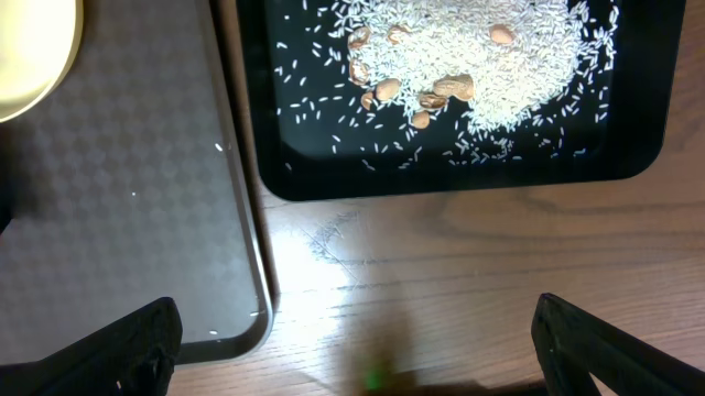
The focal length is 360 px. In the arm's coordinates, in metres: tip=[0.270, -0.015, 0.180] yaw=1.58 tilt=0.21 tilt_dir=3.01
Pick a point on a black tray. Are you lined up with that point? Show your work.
Black tray: at (620, 142)
Where the gripper would land: (343, 195)
Gap right in the picture ≈ 0.209 m
Gap up in the picture ≈ 0.036 m
Picture right, in the arm's axes = (cos(yaw), sin(yaw)) = (cos(1.58), sin(1.58)) = (-0.009, 1.000)
Picture up, in the arm's axes = (-sin(yaw), cos(yaw)) = (-1.000, -0.009)
Move = gap right · picture right + gap up · picture up = 0.209 · (-0.009, 1.000) + 0.036 · (-1.000, -0.009) = (-0.038, 0.209) m
Target = tip + move = (0.270, -0.015) + (-0.038, 0.209) = (0.232, 0.194) m
Distance to move = √((-0.038)² + 0.209²) = 0.212 m
Lined up (within 0.02 m)? 0.212 ≥ 0.02, so no
